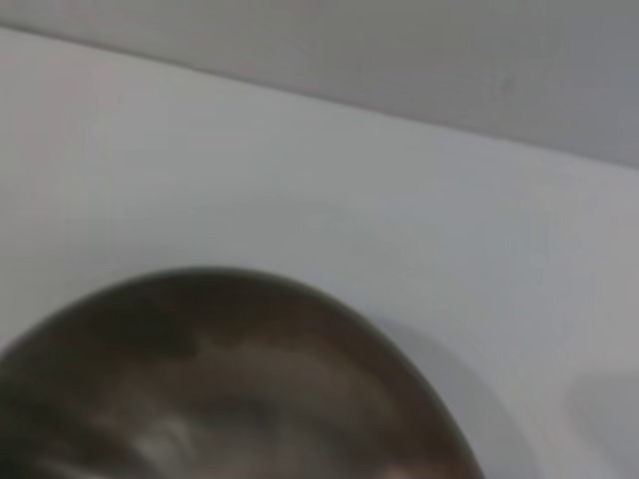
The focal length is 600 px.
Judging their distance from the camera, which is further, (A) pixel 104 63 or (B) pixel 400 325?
(A) pixel 104 63

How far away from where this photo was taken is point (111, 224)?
1.215 feet

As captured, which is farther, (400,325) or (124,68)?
(124,68)

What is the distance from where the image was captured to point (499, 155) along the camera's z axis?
38.8 cm

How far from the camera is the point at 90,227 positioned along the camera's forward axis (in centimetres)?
37.0

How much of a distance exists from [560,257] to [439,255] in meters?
0.066

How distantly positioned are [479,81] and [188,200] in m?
0.195

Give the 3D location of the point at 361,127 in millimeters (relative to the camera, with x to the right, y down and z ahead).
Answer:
(24, -78, 413)

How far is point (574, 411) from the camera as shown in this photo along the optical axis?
297 millimetres

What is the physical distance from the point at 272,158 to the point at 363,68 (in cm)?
8.4

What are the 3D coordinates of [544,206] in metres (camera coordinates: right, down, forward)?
(0.130, -0.021, 0.362)

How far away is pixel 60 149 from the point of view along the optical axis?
1.337 feet

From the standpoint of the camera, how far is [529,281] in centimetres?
33.5

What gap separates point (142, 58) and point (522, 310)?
12.97 inches

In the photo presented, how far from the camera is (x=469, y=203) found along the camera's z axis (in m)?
0.369

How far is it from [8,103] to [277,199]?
21.7cm

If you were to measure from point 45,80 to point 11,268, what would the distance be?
0.550 feet

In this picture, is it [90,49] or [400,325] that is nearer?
[400,325]

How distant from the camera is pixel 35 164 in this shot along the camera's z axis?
40.0cm

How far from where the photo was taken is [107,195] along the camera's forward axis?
383 millimetres

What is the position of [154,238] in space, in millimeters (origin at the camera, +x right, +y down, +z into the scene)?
(-103, -2, 364)
